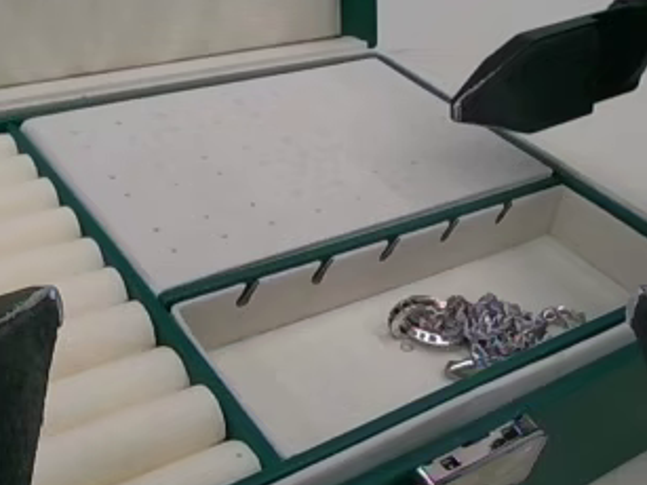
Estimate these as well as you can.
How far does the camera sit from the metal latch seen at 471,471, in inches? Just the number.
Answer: 6.6
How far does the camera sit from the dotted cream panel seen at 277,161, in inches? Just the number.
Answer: 10.0
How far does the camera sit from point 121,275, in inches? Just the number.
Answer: 8.1
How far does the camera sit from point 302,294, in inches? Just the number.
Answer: 8.6
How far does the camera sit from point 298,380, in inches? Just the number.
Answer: 7.9
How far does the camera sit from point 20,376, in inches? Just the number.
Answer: 3.4
